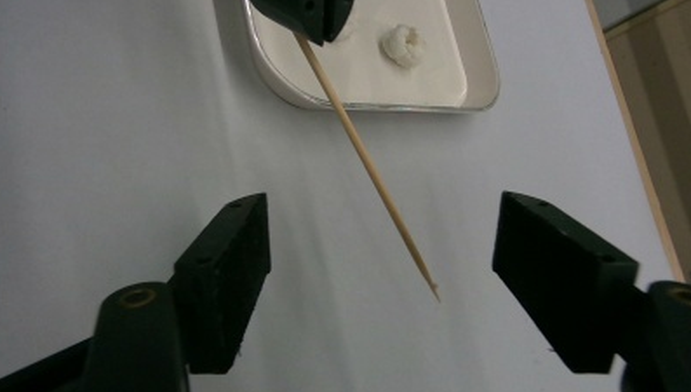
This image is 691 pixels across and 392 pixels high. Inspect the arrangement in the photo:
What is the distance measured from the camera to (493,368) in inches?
7.42

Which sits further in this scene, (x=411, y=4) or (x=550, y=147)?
(x=550, y=147)

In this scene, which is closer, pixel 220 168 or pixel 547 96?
pixel 220 168

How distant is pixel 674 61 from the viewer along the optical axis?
1.118 metres

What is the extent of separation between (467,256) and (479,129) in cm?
8.1

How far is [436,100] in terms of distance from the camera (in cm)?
20.6

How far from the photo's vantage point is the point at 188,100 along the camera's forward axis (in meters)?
0.135

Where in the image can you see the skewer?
(364, 159)

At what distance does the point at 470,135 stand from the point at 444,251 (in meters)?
0.076

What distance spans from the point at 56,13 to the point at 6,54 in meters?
0.020

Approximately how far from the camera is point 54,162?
0.109 meters

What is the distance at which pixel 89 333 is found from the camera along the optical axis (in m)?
0.105

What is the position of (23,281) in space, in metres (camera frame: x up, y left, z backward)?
(-0.022, 0.084, -0.100)

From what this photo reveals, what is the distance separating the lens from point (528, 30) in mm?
294

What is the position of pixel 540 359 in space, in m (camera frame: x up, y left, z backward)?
(-0.092, -0.110, -0.211)

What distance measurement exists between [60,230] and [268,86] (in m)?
0.085

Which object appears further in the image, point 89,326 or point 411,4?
point 411,4

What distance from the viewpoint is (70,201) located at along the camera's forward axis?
10.9 centimetres
